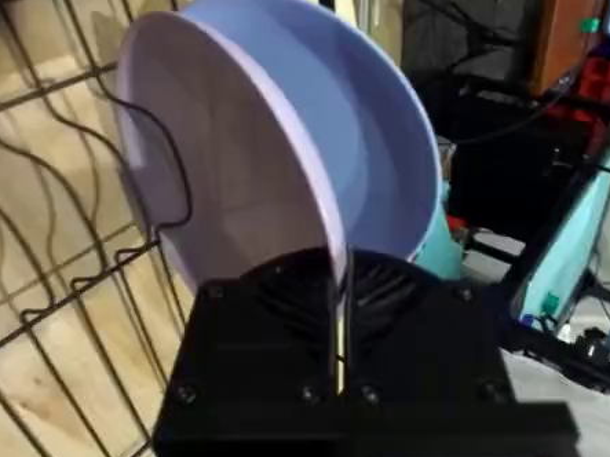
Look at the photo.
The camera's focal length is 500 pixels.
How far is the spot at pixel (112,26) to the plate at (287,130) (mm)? roughly 152 millimeters
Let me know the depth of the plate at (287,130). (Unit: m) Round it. roughly 0.18 meters
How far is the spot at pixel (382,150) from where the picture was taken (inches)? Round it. roughly 10 inches
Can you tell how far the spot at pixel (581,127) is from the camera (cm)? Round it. roughly 206 centimeters
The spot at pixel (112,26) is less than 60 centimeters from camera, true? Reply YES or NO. YES
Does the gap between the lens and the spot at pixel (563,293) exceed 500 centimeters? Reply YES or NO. NO
